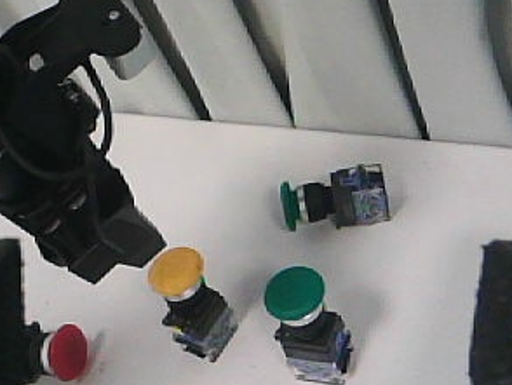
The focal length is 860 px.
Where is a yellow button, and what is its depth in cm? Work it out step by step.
Pixel: (176, 270)
Endpoints: (150, 284), (200, 259)
Size in the image = sqrt((200 - 150)^2 + (284 - 259)^2) = 56 px
True size ≈ 3.7 cm
Distance from the camera = focal length * true size / size in the image = 860 * 3.7 / 56 = 56.8 cm
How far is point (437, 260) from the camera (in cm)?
59.6
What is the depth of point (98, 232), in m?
0.43
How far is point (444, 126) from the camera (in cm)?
66.8
